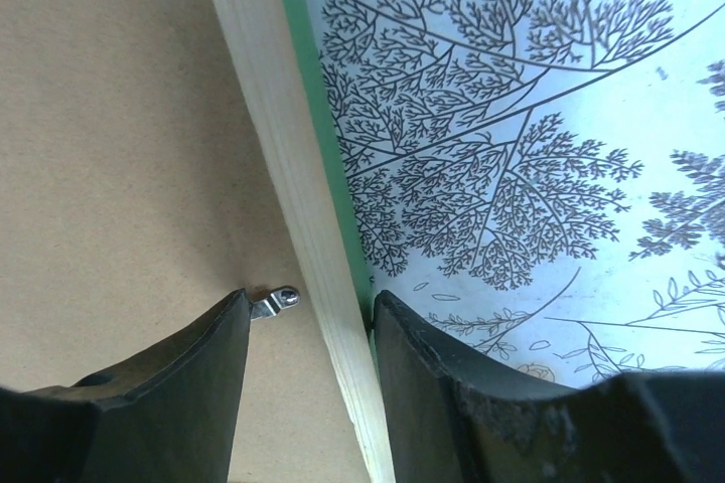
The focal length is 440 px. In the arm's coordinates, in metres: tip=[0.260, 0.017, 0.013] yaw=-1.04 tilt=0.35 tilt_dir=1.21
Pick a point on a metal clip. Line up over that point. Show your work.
Metal clip: pixel (282, 297)
Going straight down, the gripper lands at: (309, 299)
Error right in the image ≈ -0.012 m
Error up in the image ≈ -0.007 m
Image right, in the arm's axes = (cos(yaw), sin(yaw)) = (cos(-1.04), sin(-1.04)) = (0.506, -0.862)
Image up, in the arm's axes = (-sin(yaw), cos(yaw)) = (0.862, 0.506)
Move = error right × image right + error up × image up = -0.012 × (0.506, -0.862) + (-0.007) × (0.862, 0.506) = (-0.012, 0.007) m
Target = tip + move = (0.260, 0.017) + (-0.012, 0.007) = (0.248, 0.024) m
Length of the move = √((-0.012)² + 0.007²) = 0.014 m
Lined up before moving (within 0.02 m)? 0.014 < 0.02, so yes
